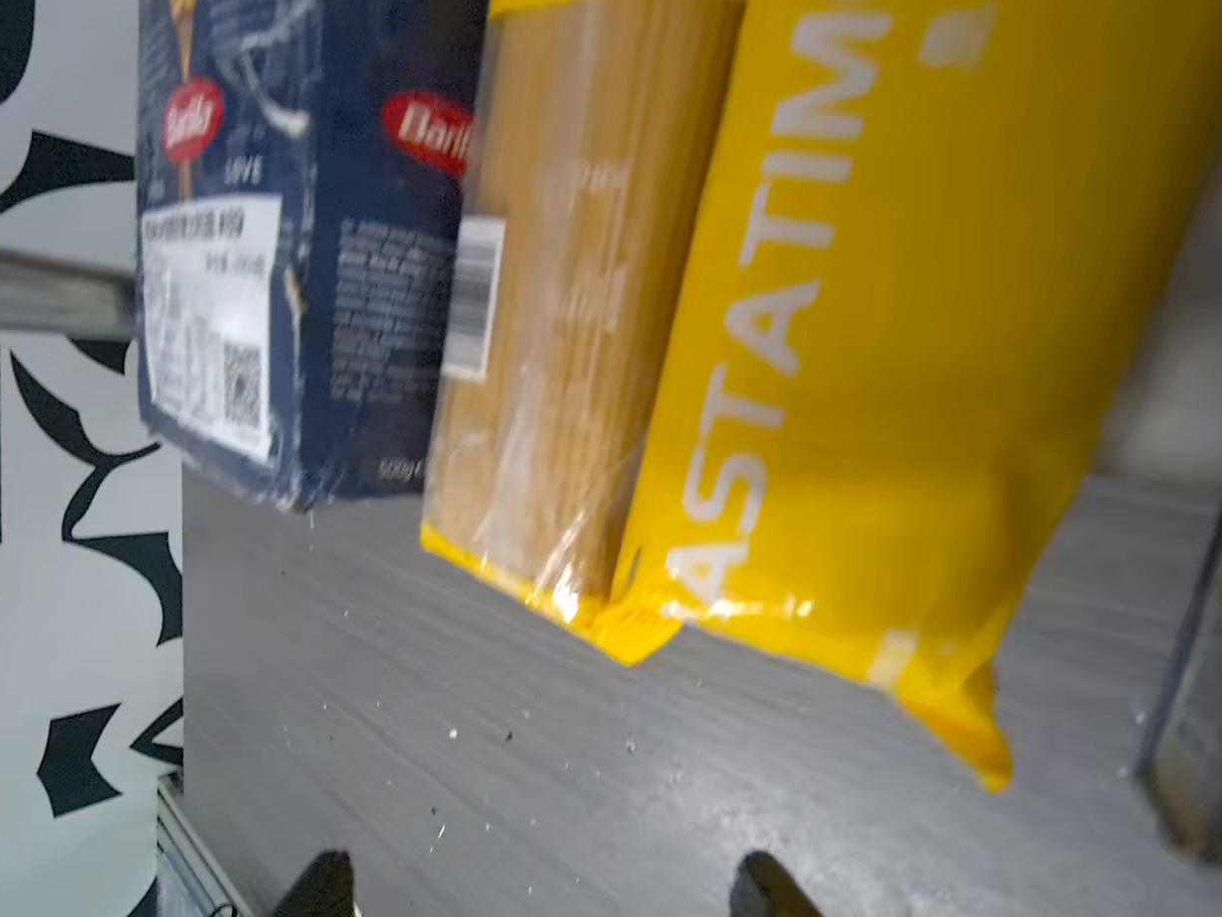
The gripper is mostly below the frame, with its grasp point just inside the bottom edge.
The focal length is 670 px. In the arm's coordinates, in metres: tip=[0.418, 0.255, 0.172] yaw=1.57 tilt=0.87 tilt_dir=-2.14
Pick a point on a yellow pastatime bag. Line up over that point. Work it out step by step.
Yellow pastatime bag: at (874, 314)
Spot straight below the gripper: (910, 668)
Error right in the image ~ 0.024 m (measured parallel to the ground, though from here the point appears left of the landing spot)
Error up in the image ~ 0.079 m
Image right, in the arm's axes = (cos(yaw), sin(yaw)) = (cos(1.57), sin(1.57)) = (0.001, 1.000)
Image up, in the arm's axes = (-sin(yaw), cos(yaw)) = (-1.000, 0.001)
Move = error right * image right + error up * image up = 0.024 * (0.001, 1.000) + 0.079 * (-1.000, 0.001) = (-0.079, 0.024) m
Target = tip + move = (0.418, 0.255) + (-0.079, 0.024) = (0.339, 0.279) m
Length of the move = sqrt((-0.079)**2 + 0.024**2) = 0.083 m
Lined up before moving (within 0.02 m)? 0.083 >= 0.02, so no
